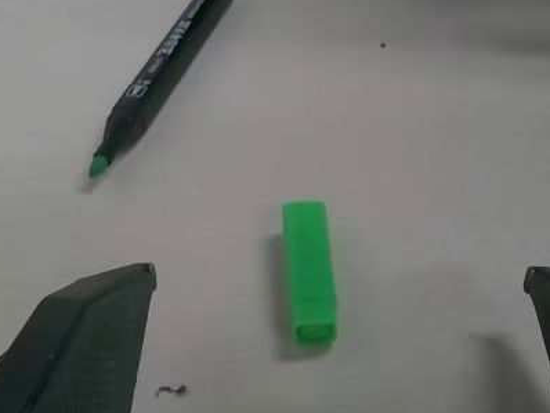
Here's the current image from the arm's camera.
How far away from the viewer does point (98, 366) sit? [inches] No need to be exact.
3in.
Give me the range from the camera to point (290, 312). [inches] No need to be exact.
5in from the camera.
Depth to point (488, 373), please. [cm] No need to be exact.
The camera is 10cm from point (488, 373).
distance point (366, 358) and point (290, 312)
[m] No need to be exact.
About 0.02m, straight-line.
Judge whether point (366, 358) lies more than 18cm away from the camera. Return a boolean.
False
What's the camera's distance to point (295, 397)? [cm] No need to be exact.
Roughly 10cm from the viewpoint.
